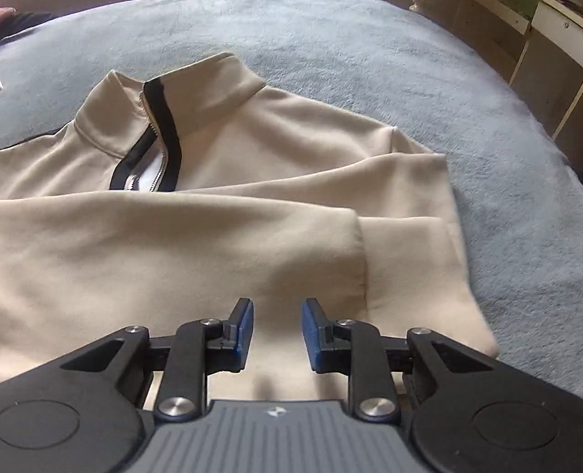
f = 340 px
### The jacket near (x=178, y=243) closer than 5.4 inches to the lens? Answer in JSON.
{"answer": false}

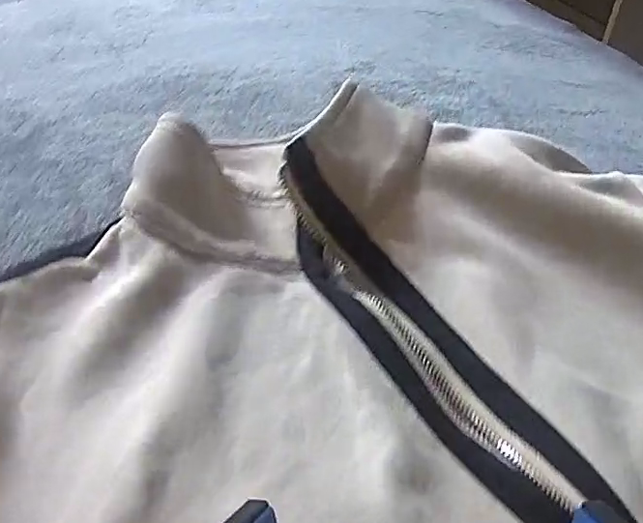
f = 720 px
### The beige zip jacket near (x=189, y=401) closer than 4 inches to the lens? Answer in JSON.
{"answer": false}

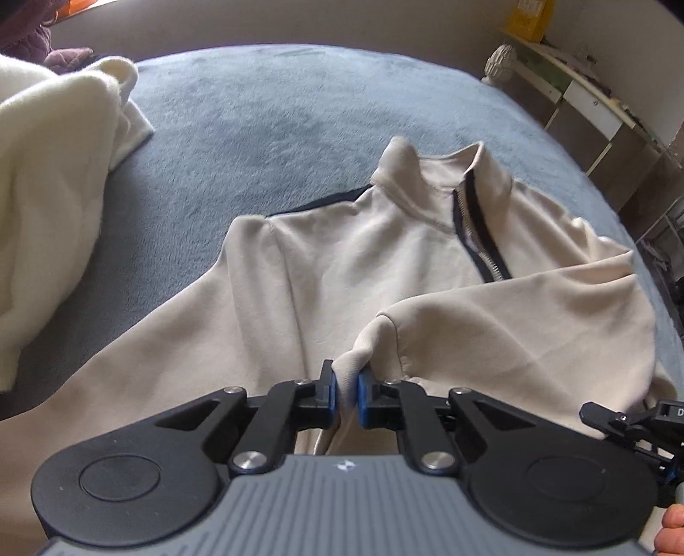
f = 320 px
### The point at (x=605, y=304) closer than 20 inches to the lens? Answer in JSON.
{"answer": true}

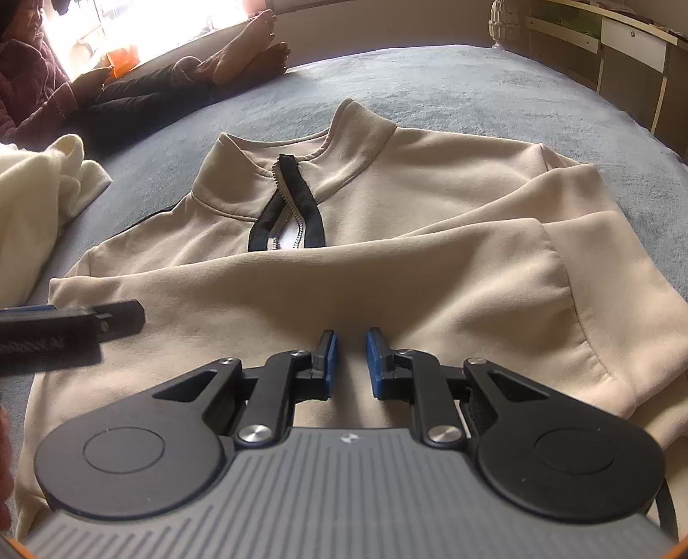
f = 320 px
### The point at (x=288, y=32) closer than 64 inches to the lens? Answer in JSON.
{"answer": true}

